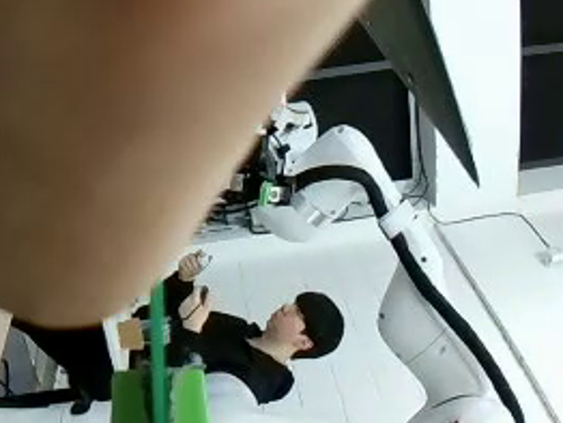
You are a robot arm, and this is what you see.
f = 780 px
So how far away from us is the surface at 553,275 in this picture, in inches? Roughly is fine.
About 181 inches.
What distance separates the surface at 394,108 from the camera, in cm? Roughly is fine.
About 526 centimetres.
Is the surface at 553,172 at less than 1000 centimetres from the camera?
Yep.
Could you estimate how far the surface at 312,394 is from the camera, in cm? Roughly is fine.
About 410 centimetres.
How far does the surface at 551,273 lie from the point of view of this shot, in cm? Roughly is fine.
About 463 centimetres.
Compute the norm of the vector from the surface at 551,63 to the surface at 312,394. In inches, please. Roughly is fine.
About 112 inches.
